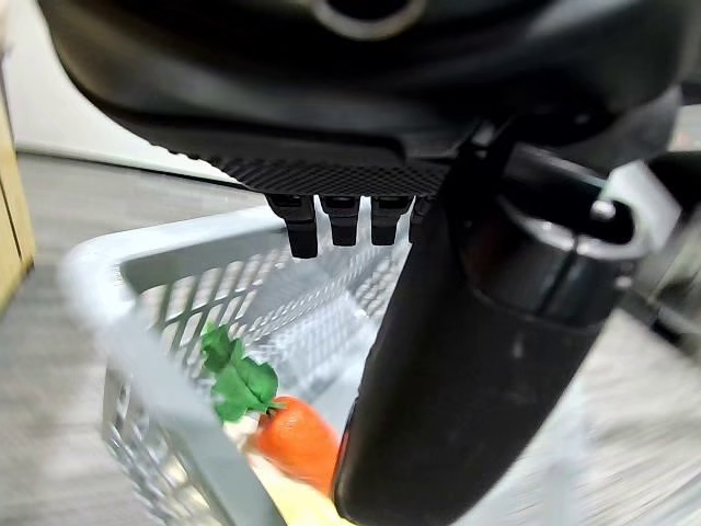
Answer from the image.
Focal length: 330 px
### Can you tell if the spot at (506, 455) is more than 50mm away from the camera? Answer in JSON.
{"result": true}

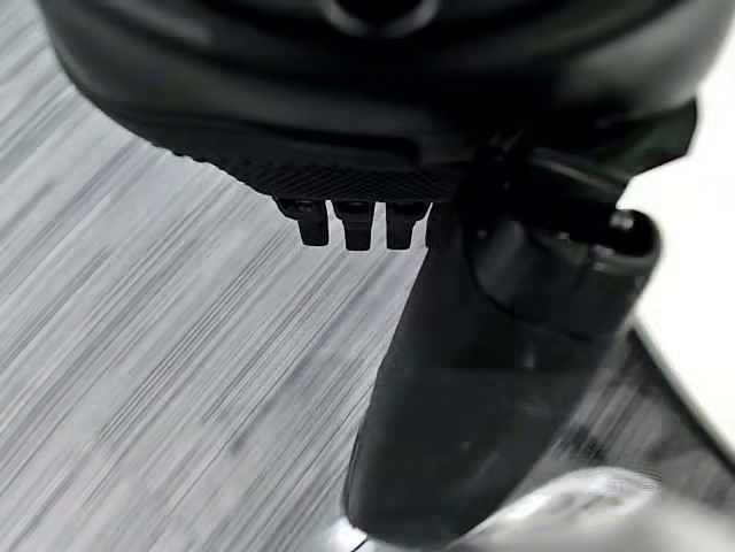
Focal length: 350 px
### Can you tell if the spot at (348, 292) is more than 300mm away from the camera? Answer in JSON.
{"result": true}

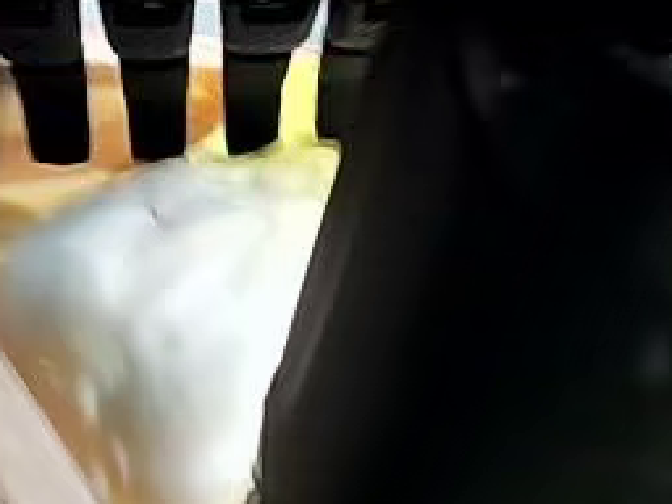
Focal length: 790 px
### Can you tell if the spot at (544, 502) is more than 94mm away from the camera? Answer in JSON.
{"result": false}

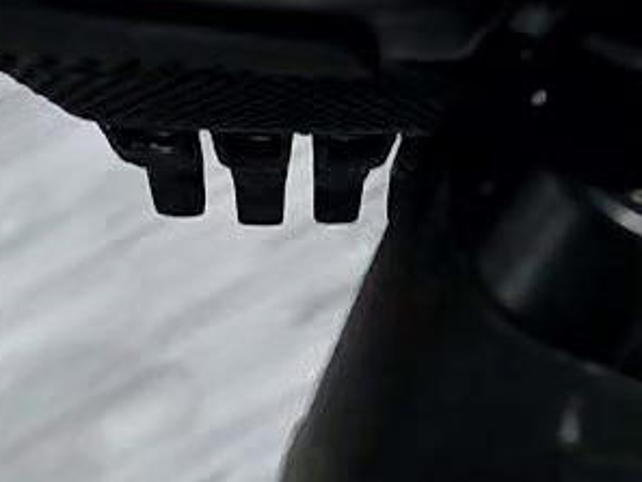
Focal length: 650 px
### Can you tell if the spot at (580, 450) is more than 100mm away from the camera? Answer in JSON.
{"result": false}

